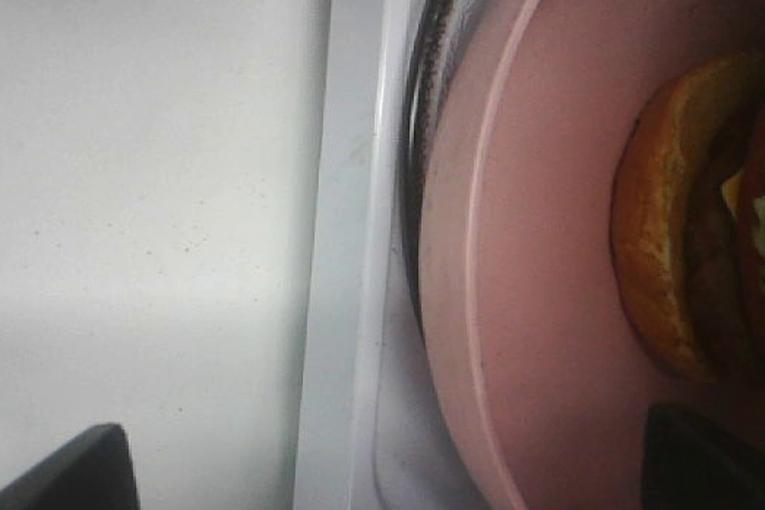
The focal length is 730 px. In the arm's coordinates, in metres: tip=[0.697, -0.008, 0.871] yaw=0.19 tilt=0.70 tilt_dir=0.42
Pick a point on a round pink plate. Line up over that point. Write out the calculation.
Round pink plate: at (540, 317)
Going straight down, the gripper lands at: (142, 333)
Error right in the picture ~ 0.099 m
Error up in the picture ~ -0.001 m
Picture right, in the arm's axes = (cos(yaw), sin(yaw)) = (cos(0.19), sin(0.19)) = (0.982, 0.189)
Picture up, in the arm's axes = (-sin(yaw), cos(yaw)) = (-0.189, 0.982)
Move = error right * picture right + error up * picture up = 0.099 * (0.982, 0.189) + (-0.001) * (-0.189, 0.982) = (0.097, 0.018) m
Goal = tip + move = (0.697, -0.008) + (0.097, 0.018) = (0.794, 0.010) m
Length of the move = sqrt(0.097**2 + 0.018**2) = 0.099 m
Lined up before the move (within 0.02 m)? 0.099 >= 0.02, so no
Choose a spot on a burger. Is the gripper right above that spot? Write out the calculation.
Burger: at (730, 230)
Going straight down, the gripper lands at: (142, 333)
Error right in the picture ~ 0.124 m
Error up in the picture ~ 0.027 m
Picture right, in the arm's axes = (cos(yaw), sin(yaw)) = (cos(0.19), sin(0.19)) = (0.982, 0.189)
Picture up, in the arm's axes = (-sin(yaw), cos(yaw)) = (-0.189, 0.982)
Move = error right * picture right + error up * picture up = 0.124 * (0.982, 0.189) + 0.027 * (-0.189, 0.982) = (0.117, 0.050) m
Goal = tip + move = (0.697, -0.008) + (0.117, 0.050) = (0.814, 0.042) m
Length of the move = sqrt(0.117**2 + 0.050**2) = 0.127 m
Lined up (within 0.02 m)? 0.127 >= 0.02, so no
